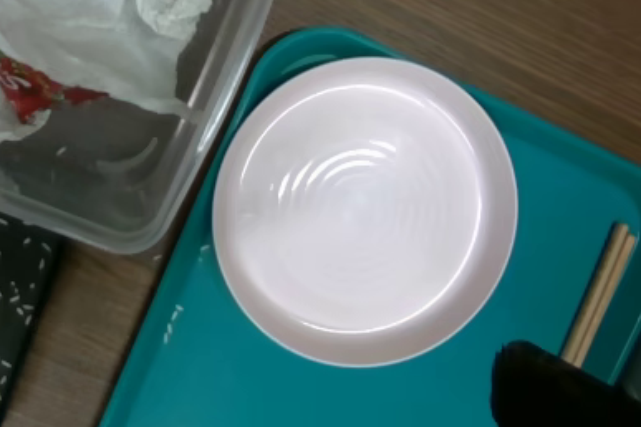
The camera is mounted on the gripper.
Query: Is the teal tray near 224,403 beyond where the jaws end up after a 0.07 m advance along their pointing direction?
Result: Yes.
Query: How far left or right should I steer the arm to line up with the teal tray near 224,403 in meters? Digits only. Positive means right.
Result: -0.010
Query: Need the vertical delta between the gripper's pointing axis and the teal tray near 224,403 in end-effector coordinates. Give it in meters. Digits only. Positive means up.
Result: -0.212
